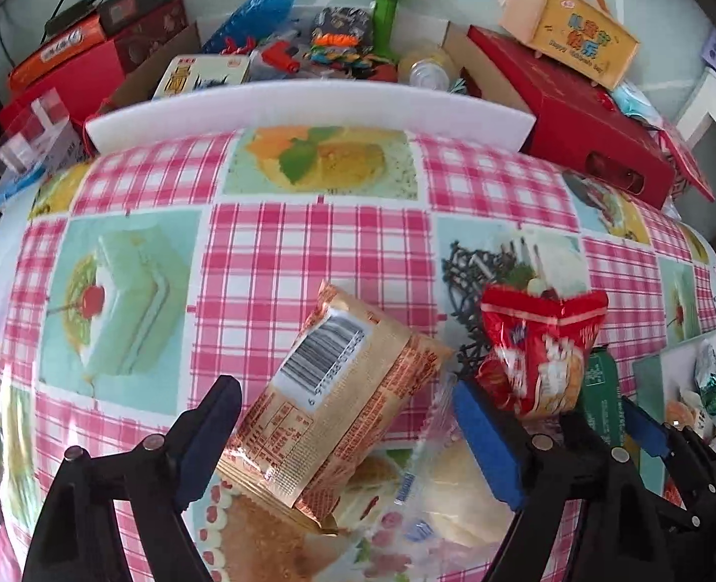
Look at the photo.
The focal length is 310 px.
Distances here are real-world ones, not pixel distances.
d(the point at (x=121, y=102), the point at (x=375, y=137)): 286 mm
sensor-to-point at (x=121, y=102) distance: 211 mm
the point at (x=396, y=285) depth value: 159 mm
